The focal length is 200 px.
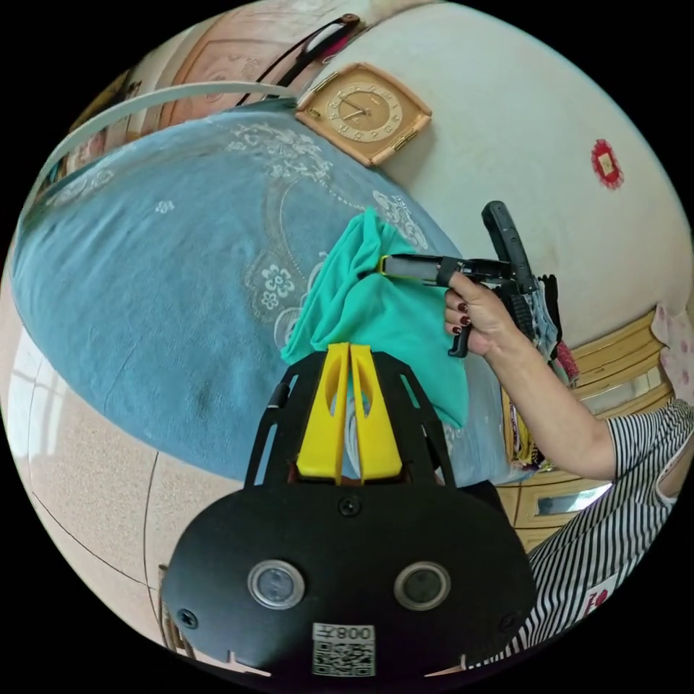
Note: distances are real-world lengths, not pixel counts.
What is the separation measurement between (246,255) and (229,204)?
112mm

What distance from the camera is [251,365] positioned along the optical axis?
0.198 m

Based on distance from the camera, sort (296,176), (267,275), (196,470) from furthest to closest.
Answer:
(296,176), (267,275), (196,470)

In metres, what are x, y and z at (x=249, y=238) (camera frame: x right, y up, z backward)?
(-0.141, 0.158, -0.238)

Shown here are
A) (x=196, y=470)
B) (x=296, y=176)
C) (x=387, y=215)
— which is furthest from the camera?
(x=387, y=215)

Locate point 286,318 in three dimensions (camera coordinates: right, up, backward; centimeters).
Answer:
(-8.0, 4.2, -24.3)

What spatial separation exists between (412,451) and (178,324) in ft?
0.731

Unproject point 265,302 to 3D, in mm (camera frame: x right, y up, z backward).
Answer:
(-103, 60, -229)

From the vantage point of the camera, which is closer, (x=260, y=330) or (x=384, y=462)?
(x=384, y=462)

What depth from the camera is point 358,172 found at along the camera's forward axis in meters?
0.565

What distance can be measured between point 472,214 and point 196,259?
1244mm

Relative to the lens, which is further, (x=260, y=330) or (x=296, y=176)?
(x=296, y=176)

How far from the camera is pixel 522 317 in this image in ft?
2.925

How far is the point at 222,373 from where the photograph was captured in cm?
17.7

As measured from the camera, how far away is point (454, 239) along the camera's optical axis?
987 mm

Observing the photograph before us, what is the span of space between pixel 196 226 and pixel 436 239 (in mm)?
919

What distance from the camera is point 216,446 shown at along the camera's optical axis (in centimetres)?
16.3

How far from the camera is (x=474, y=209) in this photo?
0.806m

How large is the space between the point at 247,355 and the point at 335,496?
0.185 m

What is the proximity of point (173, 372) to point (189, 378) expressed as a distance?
0.056 ft

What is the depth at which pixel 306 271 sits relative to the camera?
287 millimetres

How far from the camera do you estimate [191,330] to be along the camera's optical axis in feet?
0.543

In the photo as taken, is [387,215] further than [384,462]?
Yes
